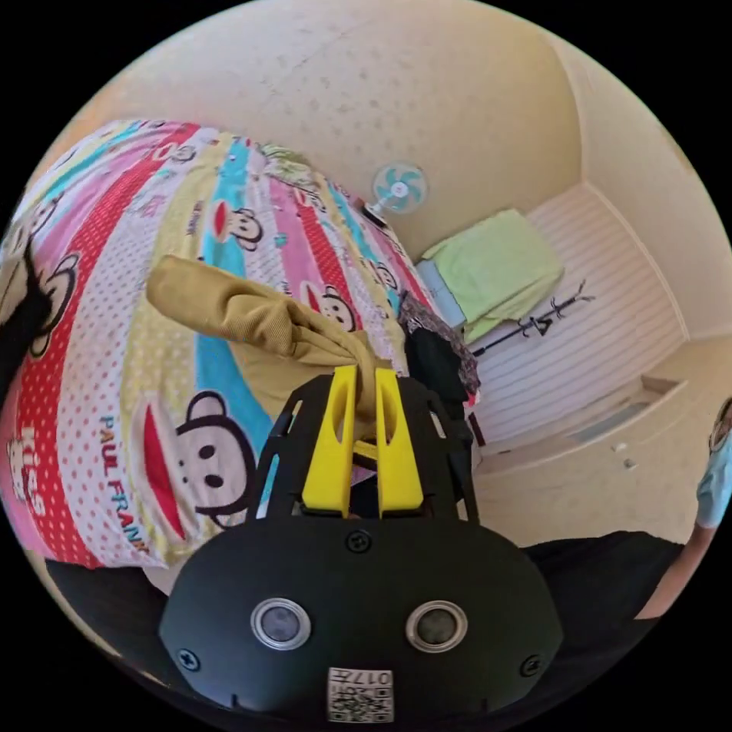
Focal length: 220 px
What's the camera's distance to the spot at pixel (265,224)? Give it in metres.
0.586 metres.
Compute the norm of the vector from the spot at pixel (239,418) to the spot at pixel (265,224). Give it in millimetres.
629 millimetres.
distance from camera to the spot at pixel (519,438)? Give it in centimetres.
227.1 centimetres.
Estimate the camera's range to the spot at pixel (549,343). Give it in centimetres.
192.8 centimetres.
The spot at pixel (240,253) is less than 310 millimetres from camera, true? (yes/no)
No.
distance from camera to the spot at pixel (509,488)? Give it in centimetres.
118.5 centimetres.
